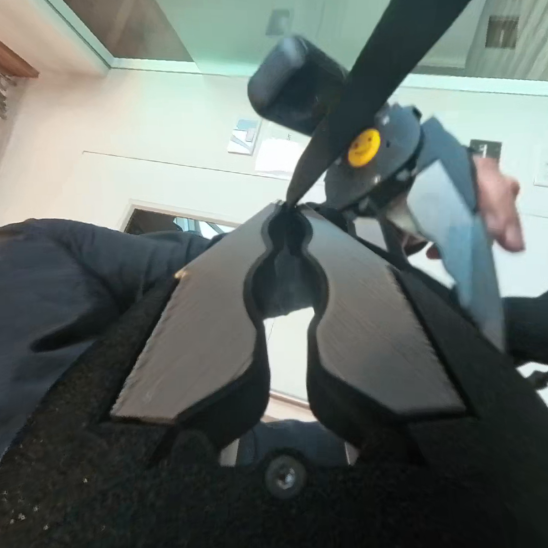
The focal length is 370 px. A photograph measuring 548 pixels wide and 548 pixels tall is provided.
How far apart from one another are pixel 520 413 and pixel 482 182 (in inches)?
6.25

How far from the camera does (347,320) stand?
8.4cm

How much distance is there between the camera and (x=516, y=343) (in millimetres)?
166

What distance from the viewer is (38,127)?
1.985m

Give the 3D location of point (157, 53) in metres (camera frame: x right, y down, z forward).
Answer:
(-0.583, -1.110, 1.769)

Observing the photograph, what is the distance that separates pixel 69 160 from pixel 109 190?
32.3 centimetres

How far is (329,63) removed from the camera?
0.188 meters

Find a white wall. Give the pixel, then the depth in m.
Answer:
[135,127], 1.815 m

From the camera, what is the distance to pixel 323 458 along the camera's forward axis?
0.305 m

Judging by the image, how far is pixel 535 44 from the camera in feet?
4.115

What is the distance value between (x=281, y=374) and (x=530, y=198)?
1.126m

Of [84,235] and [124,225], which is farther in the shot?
[124,225]

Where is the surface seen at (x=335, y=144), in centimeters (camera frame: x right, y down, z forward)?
(1.8, -3.9, 10.4)

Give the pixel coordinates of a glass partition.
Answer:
(277,8)

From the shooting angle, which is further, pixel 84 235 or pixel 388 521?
pixel 84 235

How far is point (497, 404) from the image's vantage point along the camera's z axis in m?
0.067

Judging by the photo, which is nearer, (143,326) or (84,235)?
(143,326)

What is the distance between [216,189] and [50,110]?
45.24 inches

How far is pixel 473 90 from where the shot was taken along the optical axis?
1.438 m
